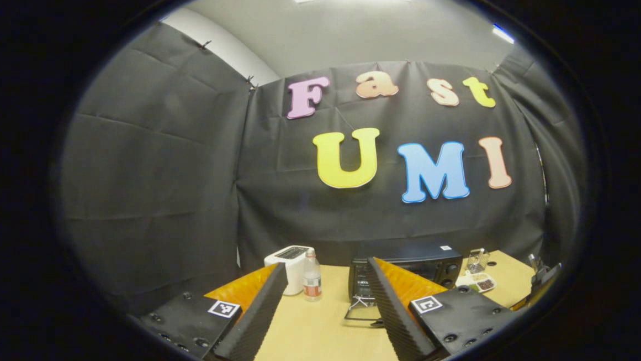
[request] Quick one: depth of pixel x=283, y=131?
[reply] Approximately 1036 mm.
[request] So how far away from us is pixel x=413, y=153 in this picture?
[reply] Its depth is about 788 mm.
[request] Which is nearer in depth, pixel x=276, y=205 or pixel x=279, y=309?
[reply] Pixel x=279, y=309 sits closer.
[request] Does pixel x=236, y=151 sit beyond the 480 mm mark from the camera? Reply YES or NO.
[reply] YES.
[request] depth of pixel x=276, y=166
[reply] The depth is 984 mm.
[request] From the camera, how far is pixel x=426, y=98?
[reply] Depth: 811 mm.
